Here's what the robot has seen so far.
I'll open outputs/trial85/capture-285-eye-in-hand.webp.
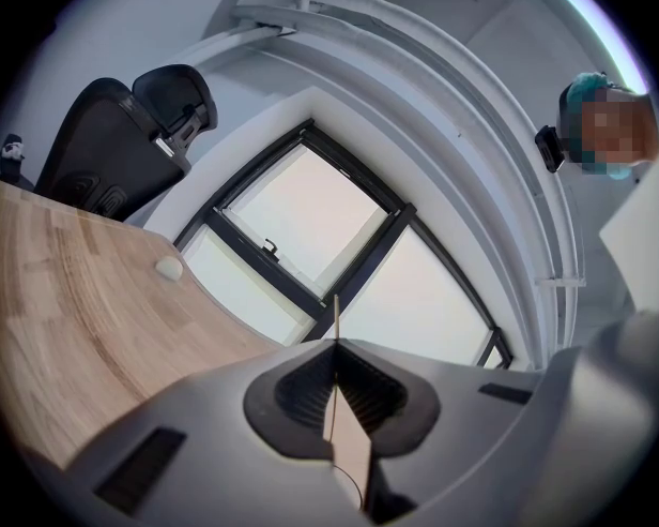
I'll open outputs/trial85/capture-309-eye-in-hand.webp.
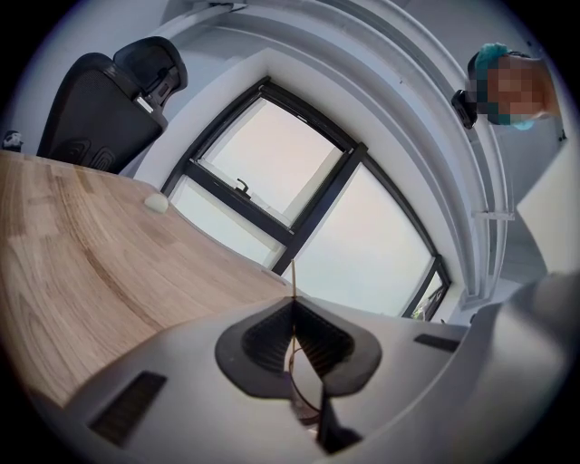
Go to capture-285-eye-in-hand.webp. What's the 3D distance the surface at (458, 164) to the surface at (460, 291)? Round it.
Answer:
around 96 cm
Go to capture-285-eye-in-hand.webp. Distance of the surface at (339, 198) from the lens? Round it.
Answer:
around 93 cm
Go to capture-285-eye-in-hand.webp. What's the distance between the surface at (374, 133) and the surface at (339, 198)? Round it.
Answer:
around 41 cm
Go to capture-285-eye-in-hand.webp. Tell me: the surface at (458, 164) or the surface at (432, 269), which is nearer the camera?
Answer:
the surface at (458, 164)
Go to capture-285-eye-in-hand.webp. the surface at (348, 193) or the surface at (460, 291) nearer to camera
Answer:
the surface at (348, 193)
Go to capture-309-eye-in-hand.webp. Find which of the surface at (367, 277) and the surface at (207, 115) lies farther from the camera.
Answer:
the surface at (367, 277)
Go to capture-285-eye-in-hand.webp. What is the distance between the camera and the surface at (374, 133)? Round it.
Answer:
around 69 cm
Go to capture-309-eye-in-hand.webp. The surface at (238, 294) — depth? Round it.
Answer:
around 28 cm
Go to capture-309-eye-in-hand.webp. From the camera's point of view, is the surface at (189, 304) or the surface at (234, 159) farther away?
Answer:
the surface at (234, 159)
